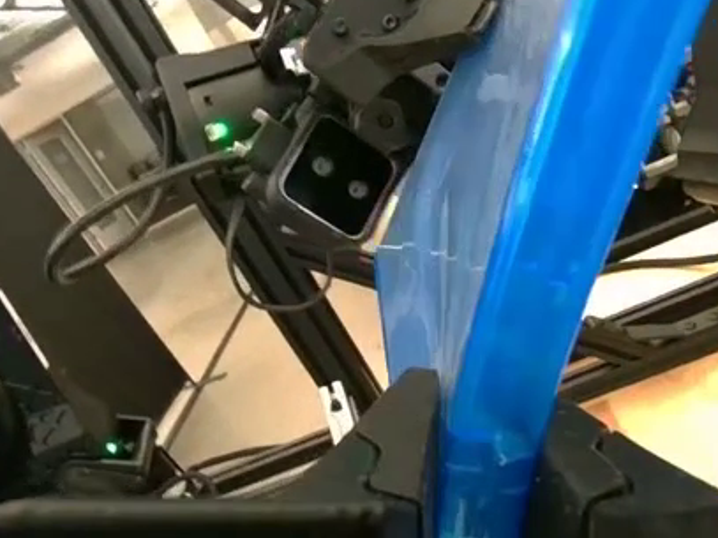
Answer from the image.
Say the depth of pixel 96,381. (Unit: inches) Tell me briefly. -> The distance between the lens and pixel 96,381 is 100.3 in.
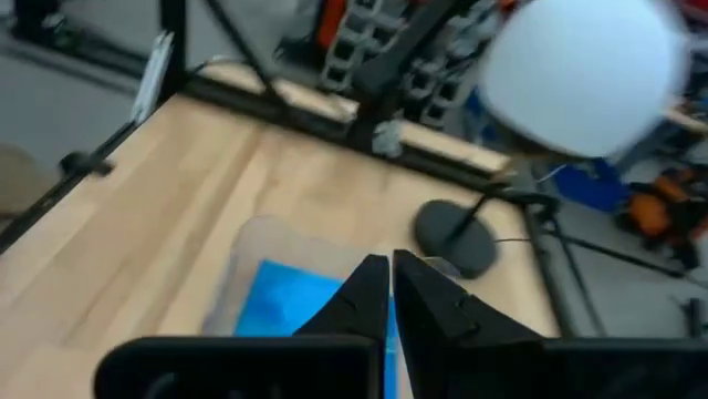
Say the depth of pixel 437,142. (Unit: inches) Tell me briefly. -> The distance between the lens and pixel 437,142 is 32.2 in.
